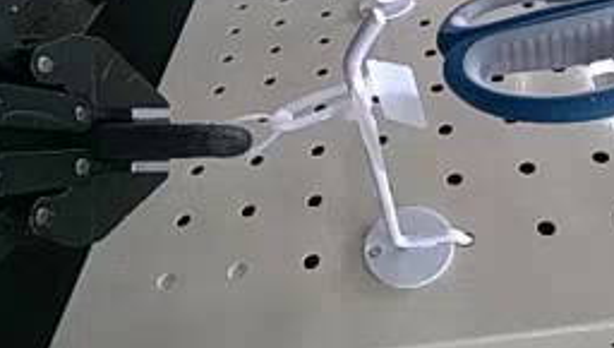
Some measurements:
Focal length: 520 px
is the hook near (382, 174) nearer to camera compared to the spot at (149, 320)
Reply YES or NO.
YES

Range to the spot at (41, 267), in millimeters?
It's roughly 257mm from the lens.

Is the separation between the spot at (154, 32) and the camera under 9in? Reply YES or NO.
NO

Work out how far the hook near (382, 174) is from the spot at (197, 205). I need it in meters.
Estimated: 0.102m.

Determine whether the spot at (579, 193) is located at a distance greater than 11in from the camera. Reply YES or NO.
NO

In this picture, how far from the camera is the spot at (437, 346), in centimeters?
It's about 16.8cm away.

